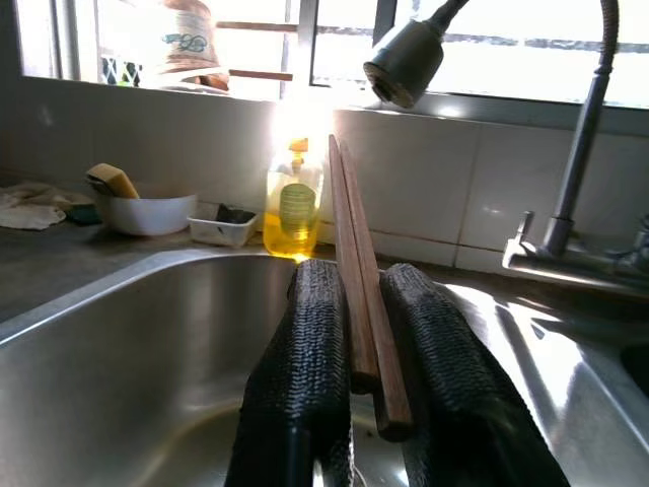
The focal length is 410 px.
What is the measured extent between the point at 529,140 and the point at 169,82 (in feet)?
2.19

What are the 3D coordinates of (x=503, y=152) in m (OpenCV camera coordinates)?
(0.213, -0.103, 0.493)

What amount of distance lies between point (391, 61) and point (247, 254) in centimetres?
31.3

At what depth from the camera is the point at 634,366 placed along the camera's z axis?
361 mm

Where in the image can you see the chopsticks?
(350, 224)

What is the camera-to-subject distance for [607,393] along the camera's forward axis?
313 millimetres

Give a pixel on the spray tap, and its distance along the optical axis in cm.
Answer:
(405, 63), 27.1 cm

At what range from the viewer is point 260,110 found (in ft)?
1.84

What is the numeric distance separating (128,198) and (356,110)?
1.002 ft

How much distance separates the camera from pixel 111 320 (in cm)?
38.3

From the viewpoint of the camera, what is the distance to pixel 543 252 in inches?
15.83

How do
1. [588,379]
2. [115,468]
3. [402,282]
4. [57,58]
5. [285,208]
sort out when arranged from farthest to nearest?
[57,58]
[285,208]
[115,468]
[588,379]
[402,282]

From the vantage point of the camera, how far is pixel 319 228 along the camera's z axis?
0.57 m

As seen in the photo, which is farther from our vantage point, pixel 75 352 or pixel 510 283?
pixel 510 283

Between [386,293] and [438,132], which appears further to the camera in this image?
[438,132]

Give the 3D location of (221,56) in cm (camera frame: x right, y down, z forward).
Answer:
(-20.9, -36.8, 83.0)

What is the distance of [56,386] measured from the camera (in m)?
0.33

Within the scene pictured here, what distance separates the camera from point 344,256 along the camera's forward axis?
10.9cm

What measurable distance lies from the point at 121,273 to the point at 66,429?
0.15 m
